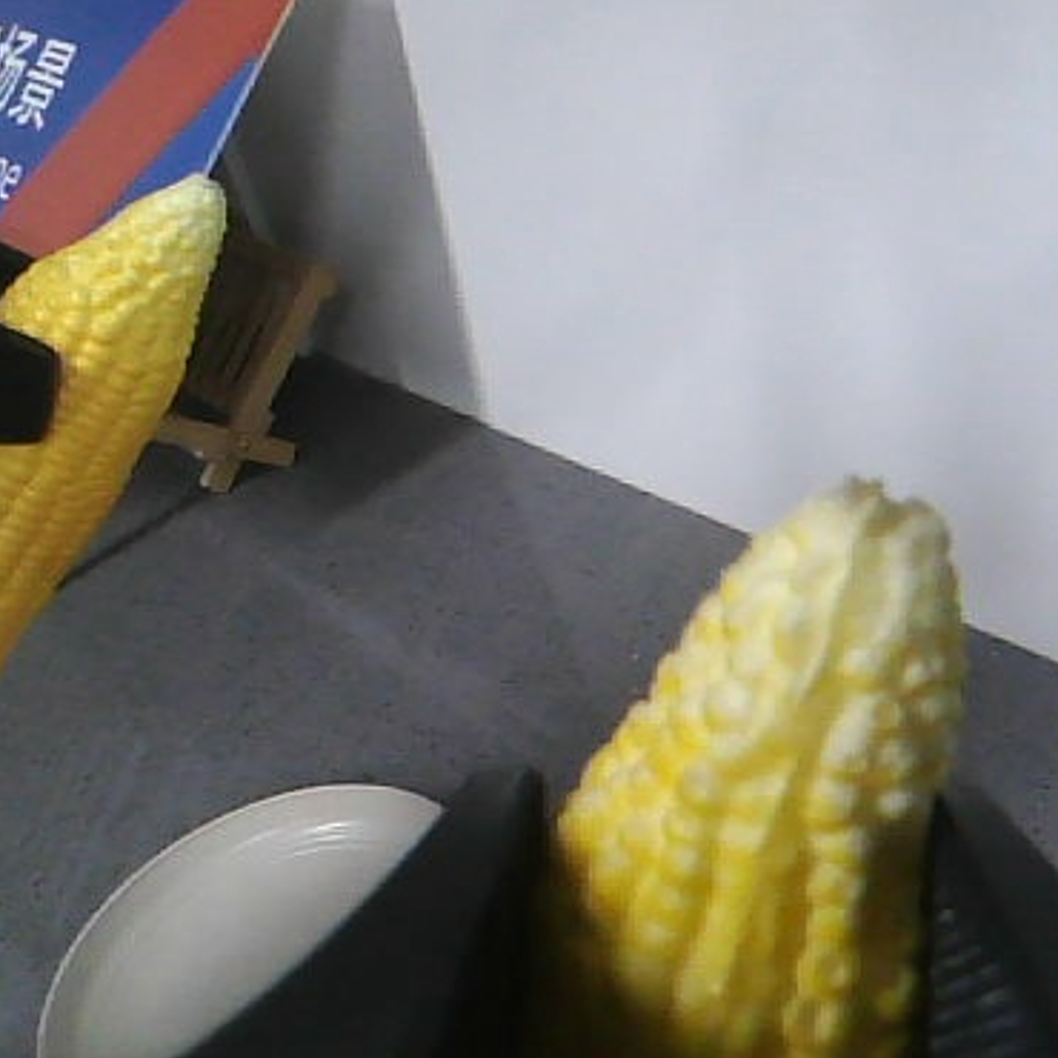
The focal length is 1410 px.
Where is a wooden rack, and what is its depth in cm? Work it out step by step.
Position in the image: (244, 350)
Edges: (210, 488), (291, 253)
Apparent span = √((291 − 210)² + (488 − 253)²) = 249 px
Physical span ≈ 17.9 cm
Depth = focal length × physical span ÷ apparent span = 1410 × 17.9 ÷ 249 = 101.4 cm
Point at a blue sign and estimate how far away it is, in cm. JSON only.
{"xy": [55, 70], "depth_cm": 92.0}
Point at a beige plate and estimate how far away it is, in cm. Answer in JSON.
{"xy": [213, 936], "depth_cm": 63.5}
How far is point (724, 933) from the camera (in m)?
0.093
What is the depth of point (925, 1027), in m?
0.079
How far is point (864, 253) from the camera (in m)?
0.674
